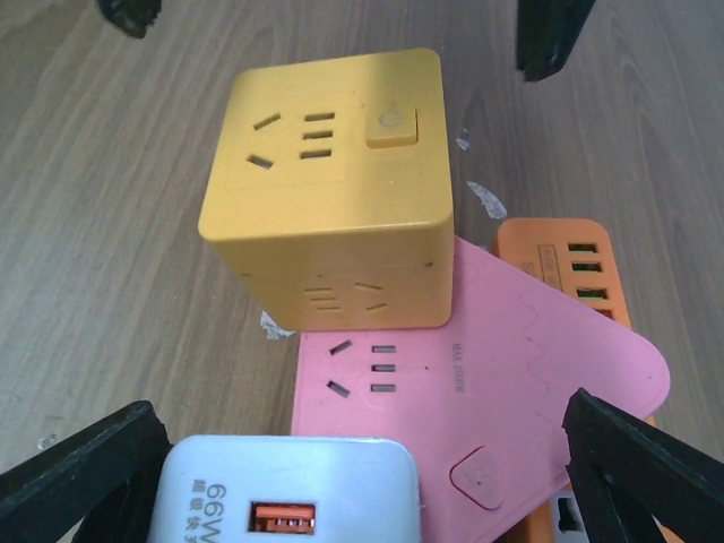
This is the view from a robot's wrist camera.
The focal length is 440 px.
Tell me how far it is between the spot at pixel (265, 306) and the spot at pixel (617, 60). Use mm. 375 millimeters
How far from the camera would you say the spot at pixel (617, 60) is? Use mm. 358 millimeters
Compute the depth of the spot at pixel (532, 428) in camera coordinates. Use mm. 129 millimeters
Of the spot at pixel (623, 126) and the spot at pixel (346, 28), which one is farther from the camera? the spot at pixel (623, 126)
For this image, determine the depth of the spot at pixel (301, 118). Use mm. 114 millimeters
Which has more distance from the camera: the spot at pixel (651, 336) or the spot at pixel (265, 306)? the spot at pixel (651, 336)
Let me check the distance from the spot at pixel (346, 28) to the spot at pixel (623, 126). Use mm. 209 millimeters
